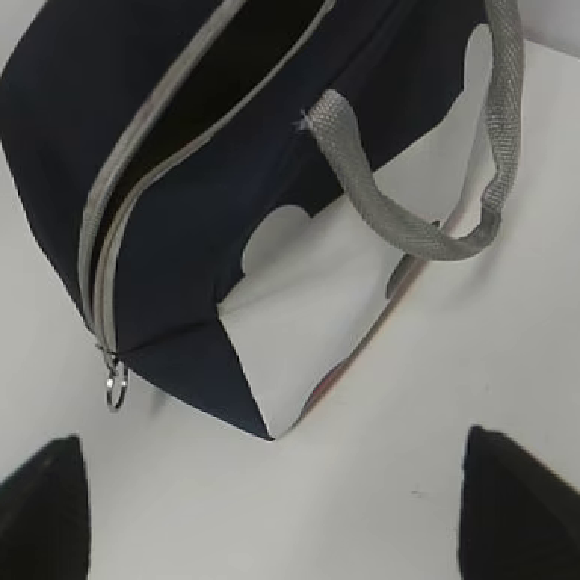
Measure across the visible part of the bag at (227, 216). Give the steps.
Actual span ≈ 21.2 cm
Edge pixels: (27, 216), (500, 216)
Apparent span = 500 − 27 = 473 px
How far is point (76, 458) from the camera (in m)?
0.11
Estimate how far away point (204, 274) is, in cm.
30.4
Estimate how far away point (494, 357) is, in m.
0.43
